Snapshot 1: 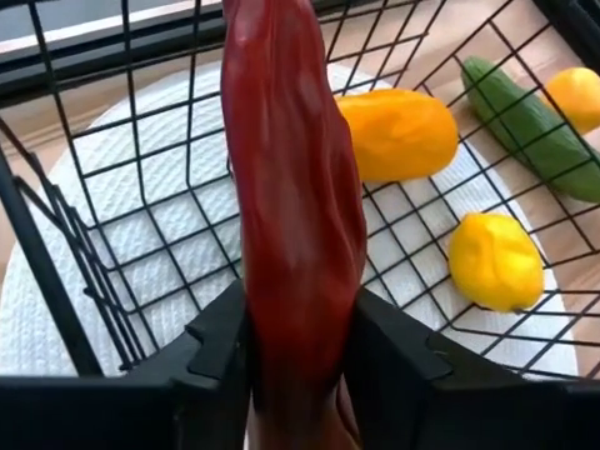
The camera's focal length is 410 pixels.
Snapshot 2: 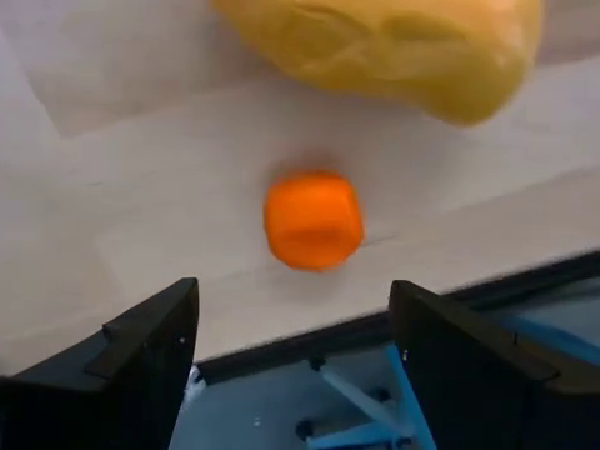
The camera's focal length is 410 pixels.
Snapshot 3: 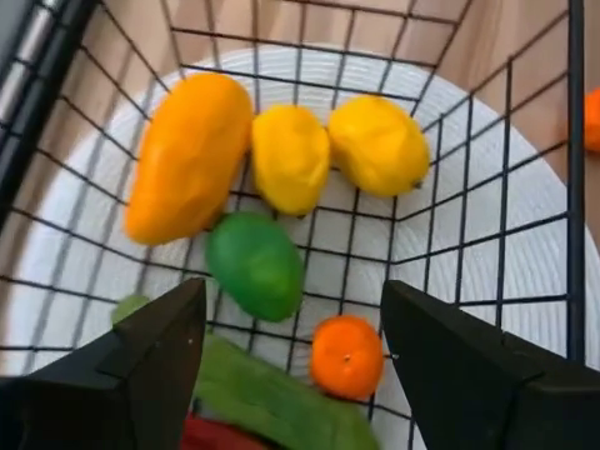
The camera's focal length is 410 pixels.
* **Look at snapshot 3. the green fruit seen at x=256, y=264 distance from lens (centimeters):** 22
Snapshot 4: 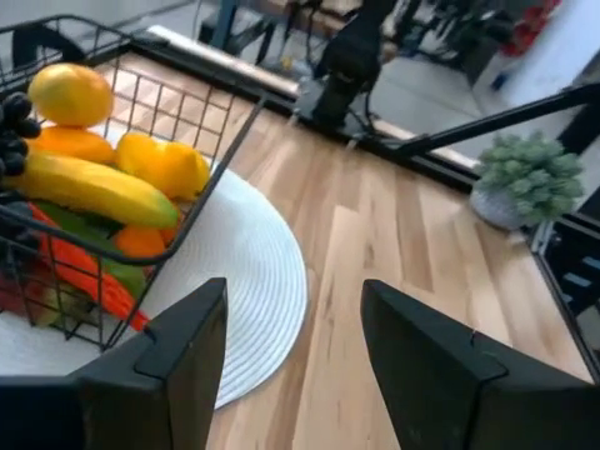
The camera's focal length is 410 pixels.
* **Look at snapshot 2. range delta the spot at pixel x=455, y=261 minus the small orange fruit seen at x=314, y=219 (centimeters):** 6
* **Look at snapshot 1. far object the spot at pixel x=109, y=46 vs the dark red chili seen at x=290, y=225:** spot at pixel x=109, y=46
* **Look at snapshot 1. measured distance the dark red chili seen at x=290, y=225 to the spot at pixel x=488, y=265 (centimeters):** 21
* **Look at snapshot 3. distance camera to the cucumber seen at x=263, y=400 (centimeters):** 21
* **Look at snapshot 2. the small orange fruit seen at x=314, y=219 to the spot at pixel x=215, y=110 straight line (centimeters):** 6
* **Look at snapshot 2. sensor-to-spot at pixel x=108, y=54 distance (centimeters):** 15
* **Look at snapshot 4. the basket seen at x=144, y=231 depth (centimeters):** 32
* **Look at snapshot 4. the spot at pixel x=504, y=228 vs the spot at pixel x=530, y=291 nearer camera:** spot at pixel x=530, y=291
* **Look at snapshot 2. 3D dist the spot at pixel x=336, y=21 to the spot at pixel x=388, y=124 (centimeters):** 8
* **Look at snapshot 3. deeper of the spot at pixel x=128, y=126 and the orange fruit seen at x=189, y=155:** spot at pixel x=128, y=126
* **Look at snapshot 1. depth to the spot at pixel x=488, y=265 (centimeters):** 26
